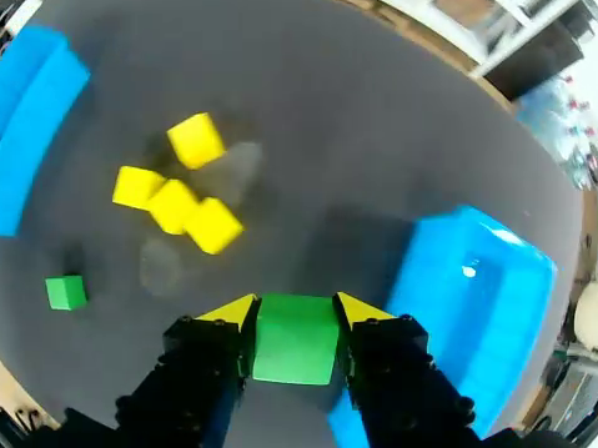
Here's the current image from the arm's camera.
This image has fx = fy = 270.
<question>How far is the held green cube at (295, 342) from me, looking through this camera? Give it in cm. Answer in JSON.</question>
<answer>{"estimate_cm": 9.4}</answer>
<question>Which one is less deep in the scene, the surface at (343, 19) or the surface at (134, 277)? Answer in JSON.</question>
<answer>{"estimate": "surface at (134, 277)"}</answer>
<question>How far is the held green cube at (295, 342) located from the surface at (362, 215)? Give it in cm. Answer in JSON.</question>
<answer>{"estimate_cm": 14.9}</answer>
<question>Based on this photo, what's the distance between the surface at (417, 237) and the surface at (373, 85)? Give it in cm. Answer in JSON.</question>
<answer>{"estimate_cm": 15.4}</answer>
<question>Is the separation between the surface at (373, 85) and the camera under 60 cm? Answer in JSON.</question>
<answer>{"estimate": true}</answer>
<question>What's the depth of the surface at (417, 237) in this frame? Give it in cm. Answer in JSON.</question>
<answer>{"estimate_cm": 21.8}</answer>
